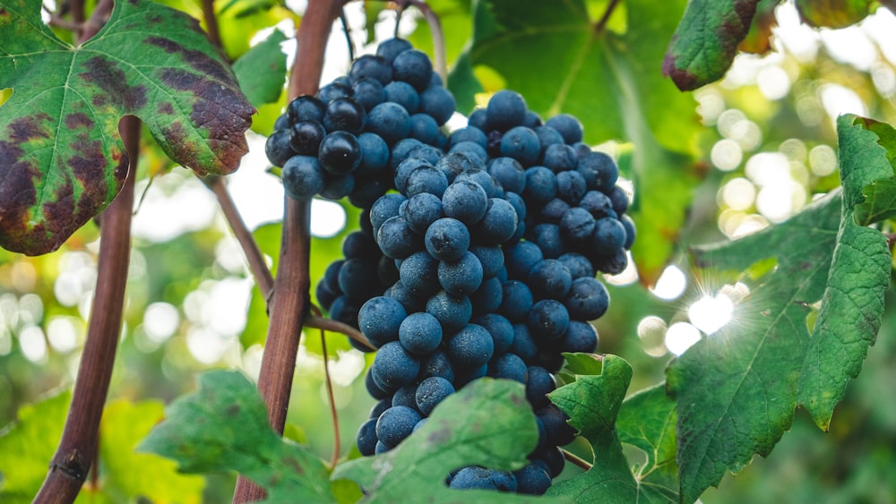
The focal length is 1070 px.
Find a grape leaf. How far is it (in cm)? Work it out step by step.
Pixel: (848, 277)
Edges: (827, 427), (873, 121)
Apparent span = √((873 − 827)² + (427 − 121)²) = 309 px
Actual span ≈ 10.1 cm
Depth = focal length × actual span / apparent span = 1070 × 10.1 / 309 = 35.0 cm
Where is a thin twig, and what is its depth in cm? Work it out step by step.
Pixel: (331, 401)
Edges: (323, 329), (335, 465)
Apparent span = √((335 − 323)² + (465 − 329)²) = 137 px
Actual span ≈ 5.5 cm
Depth = focal length × actual span / apparent span = 1070 × 5.5 / 137 = 43.0 cm
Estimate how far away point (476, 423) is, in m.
0.288
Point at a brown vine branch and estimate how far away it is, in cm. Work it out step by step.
Pixel: (242, 235)
Edges: (212, 176), (270, 299)
Apparent span = √((270 − 212)² + (299 − 176)²) = 136 px
Actual span ≈ 5.0 cm
Depth = focal length × actual span / apparent span = 1070 × 5.0 / 136 = 39.3 cm
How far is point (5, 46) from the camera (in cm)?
36.2
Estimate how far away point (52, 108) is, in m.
0.344
